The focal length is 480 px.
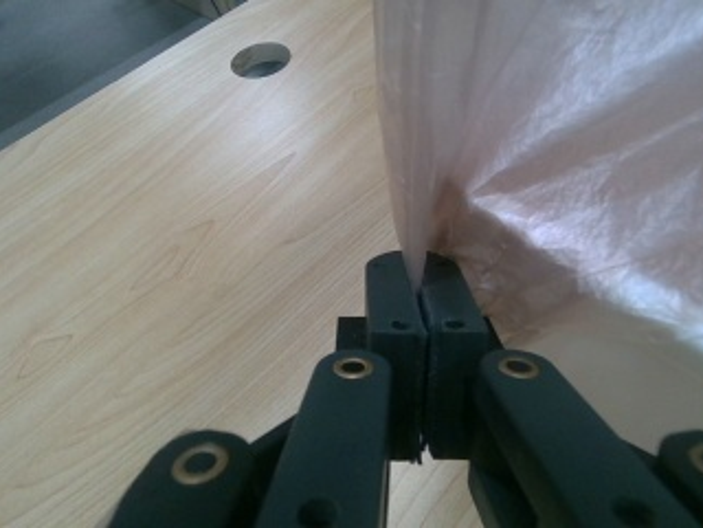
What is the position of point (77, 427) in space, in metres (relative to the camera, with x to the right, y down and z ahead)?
(-0.131, 0.079, 0.230)

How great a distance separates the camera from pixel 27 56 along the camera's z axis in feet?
5.248

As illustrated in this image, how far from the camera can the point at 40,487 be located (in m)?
0.216

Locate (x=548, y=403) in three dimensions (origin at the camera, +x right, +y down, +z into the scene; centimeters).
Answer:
(2.6, 1.8, 6.2)

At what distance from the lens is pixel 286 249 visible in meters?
0.277

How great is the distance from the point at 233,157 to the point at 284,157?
0.036m

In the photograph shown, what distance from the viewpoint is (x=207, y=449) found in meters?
0.058

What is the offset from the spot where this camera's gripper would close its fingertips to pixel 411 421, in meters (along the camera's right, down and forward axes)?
(-0.001, 0.019, -0.033)

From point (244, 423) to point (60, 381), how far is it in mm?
103

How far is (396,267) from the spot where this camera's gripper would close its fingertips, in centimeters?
0.9

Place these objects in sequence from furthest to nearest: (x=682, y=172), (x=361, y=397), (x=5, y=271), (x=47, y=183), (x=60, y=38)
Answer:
1. (x=60, y=38)
2. (x=47, y=183)
3. (x=5, y=271)
4. (x=682, y=172)
5. (x=361, y=397)

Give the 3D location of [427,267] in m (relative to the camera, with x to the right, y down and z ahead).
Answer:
(0.017, 0.001, 0.106)

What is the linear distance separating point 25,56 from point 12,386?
180.2 cm

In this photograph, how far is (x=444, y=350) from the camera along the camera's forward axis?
3.08 inches

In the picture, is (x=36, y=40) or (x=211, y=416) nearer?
(x=211, y=416)

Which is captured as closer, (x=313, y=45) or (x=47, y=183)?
(x=47, y=183)

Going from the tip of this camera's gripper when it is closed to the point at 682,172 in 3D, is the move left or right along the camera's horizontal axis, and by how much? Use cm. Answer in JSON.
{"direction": "right", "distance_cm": 9.0}

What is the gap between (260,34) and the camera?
0.414 metres

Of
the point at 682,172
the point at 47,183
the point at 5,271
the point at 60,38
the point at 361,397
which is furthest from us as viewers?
the point at 60,38

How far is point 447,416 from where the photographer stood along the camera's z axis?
0.080 metres

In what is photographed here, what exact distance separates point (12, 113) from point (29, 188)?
141.1cm

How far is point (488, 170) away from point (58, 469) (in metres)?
0.229

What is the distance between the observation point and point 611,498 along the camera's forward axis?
0.155 feet

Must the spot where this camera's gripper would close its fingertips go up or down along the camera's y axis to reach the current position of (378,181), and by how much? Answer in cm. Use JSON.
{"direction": "up", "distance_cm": 5.9}

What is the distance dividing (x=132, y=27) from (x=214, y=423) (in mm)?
1808

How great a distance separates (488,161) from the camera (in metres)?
0.126

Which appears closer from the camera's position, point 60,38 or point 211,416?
point 211,416
